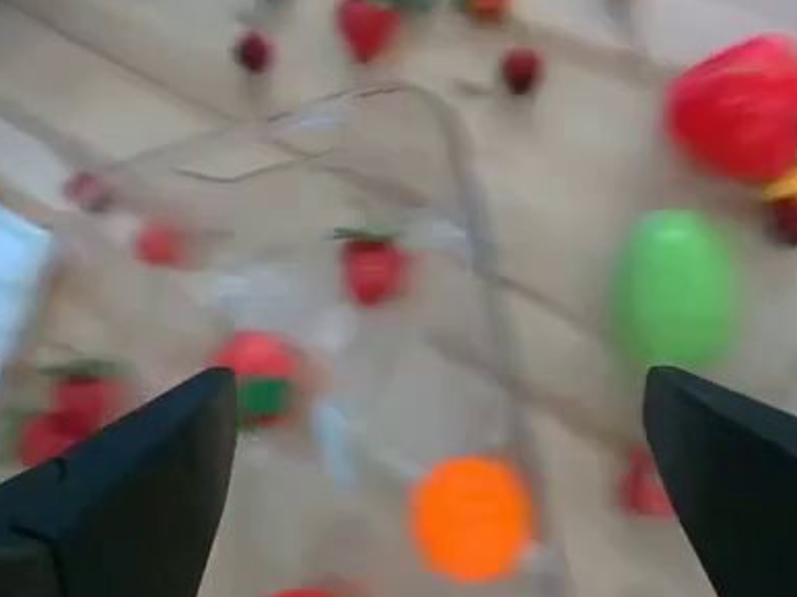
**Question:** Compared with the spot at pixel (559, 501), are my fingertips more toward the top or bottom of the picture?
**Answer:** top

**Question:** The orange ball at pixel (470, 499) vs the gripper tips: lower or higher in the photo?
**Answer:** lower

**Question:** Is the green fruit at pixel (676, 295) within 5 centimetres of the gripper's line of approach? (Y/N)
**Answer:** N

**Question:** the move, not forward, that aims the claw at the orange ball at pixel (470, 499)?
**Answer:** right 2.0 centimetres, then down 13.1 centimetres

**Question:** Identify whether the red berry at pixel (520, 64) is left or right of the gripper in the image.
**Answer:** right

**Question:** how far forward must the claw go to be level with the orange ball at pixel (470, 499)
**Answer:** 13.7 centimetres

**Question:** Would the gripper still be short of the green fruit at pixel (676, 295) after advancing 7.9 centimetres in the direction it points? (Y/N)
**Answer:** Y

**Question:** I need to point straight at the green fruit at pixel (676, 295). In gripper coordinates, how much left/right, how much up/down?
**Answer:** right 10.1 centimetres, then down 4.5 centimetres

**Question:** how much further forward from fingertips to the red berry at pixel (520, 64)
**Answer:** 25.3 centimetres

